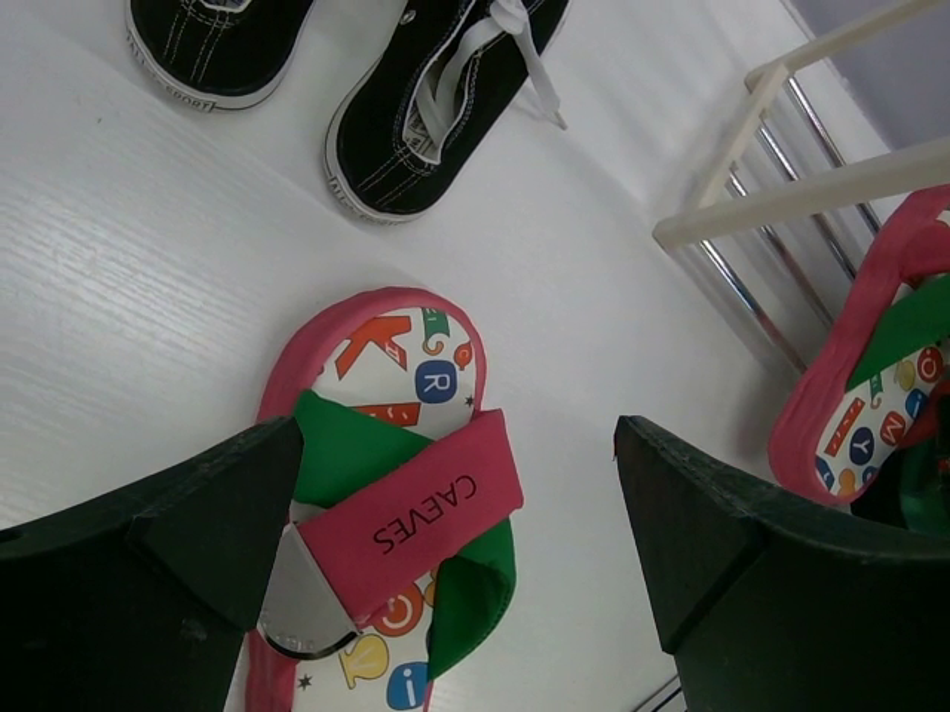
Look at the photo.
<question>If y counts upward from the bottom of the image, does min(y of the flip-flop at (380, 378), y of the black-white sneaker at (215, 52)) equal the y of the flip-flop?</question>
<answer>Yes.</answer>
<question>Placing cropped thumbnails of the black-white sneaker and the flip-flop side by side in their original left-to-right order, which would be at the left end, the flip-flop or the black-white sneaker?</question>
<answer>The black-white sneaker.</answer>
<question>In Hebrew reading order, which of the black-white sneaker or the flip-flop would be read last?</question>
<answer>The black-white sneaker.</answer>
